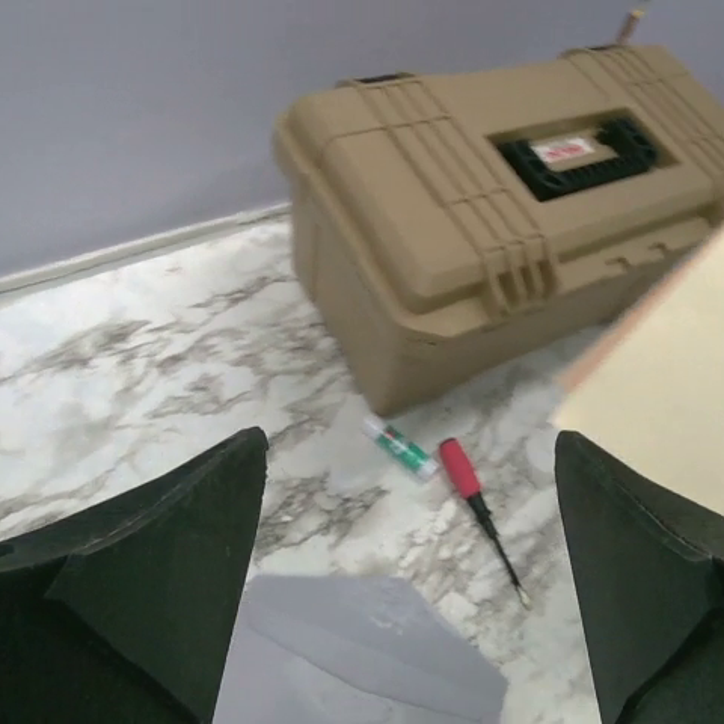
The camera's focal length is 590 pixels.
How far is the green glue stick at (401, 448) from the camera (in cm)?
55.6
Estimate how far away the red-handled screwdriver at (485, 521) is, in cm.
51.1
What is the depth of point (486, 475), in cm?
56.4
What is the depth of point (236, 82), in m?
0.54
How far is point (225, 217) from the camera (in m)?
0.65
